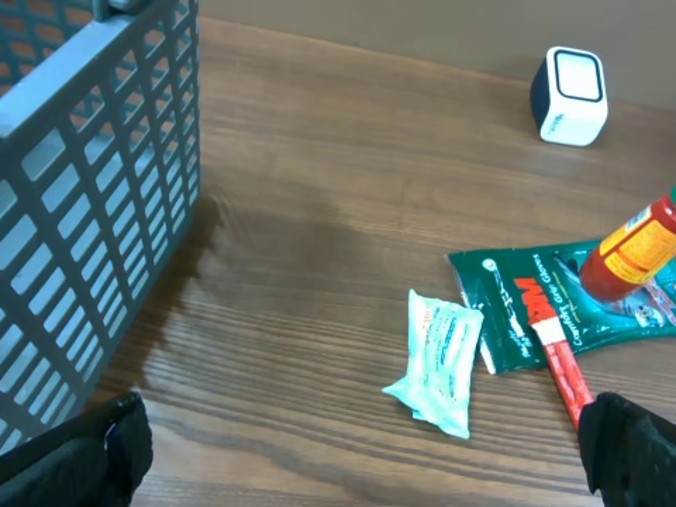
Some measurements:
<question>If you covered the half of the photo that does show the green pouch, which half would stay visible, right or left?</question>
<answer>left</answer>
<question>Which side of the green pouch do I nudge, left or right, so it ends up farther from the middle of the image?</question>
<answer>left</answer>
